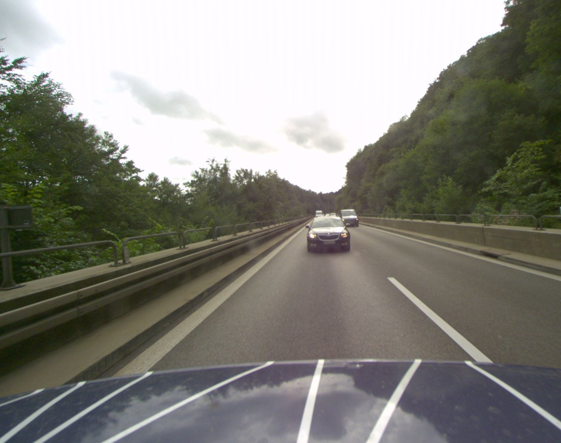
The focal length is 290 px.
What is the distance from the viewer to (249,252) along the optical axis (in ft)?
39.4

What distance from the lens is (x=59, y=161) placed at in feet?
57.6

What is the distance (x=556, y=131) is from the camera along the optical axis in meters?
18.3

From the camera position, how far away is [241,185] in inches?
1773

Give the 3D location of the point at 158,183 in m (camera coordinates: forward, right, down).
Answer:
(39.49, -15.22, -4.94)

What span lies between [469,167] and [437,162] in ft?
12.1

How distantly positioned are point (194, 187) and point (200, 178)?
164cm

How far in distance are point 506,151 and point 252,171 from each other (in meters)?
33.7

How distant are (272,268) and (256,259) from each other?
1.35 metres

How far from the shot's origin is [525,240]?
288 inches

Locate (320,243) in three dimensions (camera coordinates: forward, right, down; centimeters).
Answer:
(1094, 161, 83)

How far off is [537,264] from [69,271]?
13156mm

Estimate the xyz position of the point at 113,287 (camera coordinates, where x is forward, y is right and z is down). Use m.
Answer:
(4.50, -2.32, 0.94)

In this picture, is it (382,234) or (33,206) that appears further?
(382,234)

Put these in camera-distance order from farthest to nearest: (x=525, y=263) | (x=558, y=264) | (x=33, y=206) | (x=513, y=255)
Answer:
1. (x=33, y=206)
2. (x=513, y=255)
3. (x=525, y=263)
4. (x=558, y=264)

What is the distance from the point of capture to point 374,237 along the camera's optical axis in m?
17.2

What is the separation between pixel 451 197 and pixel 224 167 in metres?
29.0

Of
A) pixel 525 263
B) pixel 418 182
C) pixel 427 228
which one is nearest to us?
pixel 525 263

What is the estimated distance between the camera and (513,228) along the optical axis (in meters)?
8.95

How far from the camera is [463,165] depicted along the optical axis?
2366 cm

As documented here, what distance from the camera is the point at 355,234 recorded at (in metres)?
20.4

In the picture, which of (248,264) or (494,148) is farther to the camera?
(494,148)

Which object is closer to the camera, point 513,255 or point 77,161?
point 513,255
